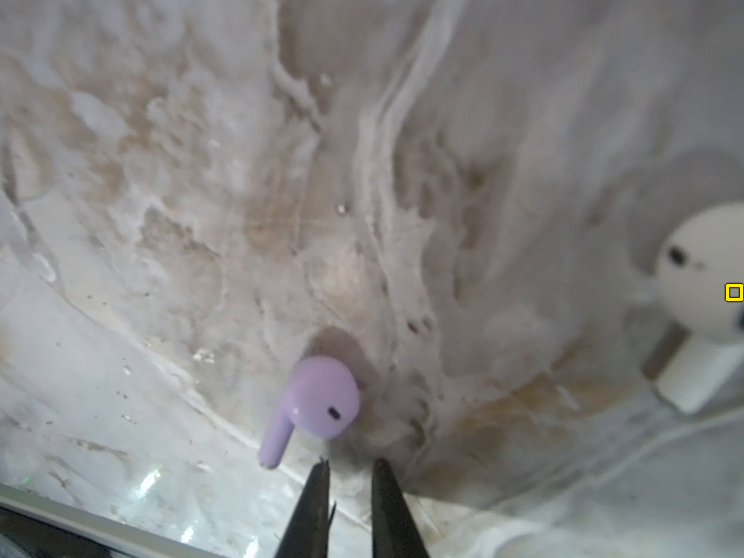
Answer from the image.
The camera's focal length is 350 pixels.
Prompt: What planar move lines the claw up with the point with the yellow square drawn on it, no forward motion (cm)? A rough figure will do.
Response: 4 centimeters to the right / 7 centimeters up.

